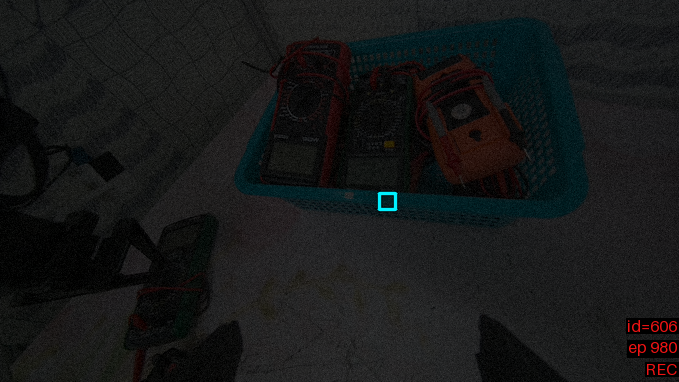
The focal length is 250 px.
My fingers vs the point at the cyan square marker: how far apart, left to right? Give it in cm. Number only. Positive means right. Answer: +2.9
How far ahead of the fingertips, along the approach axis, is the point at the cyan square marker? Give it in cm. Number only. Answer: 14.3
